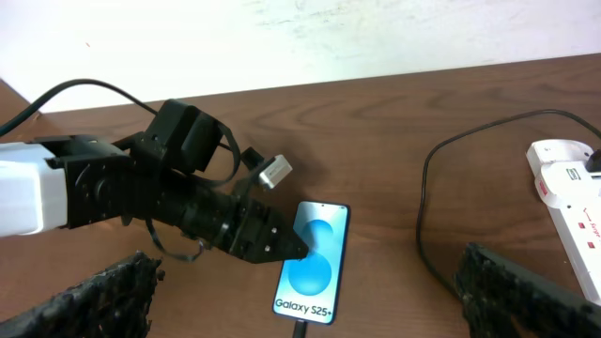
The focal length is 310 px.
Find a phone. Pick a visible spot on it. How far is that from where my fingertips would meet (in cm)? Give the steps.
Where the fingertips would meet: pixel (296, 279), depth ≈ 9.5 cm
Phone: pixel (305, 299), depth ≈ 37.0 cm
Forward = object depth − fingertip depth = 37.0 − 9.5 = 27.5 cm
Right of the fingertips ≈ 1.0 cm
Down from the fingertips ≈ 12.6 cm
Straight-line distance = √(forward² + right² + down²) = √(27.5² + 1.0² + 12.6²) = 30.3 cm
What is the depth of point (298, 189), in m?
0.48
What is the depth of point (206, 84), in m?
0.69
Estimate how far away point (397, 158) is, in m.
0.47
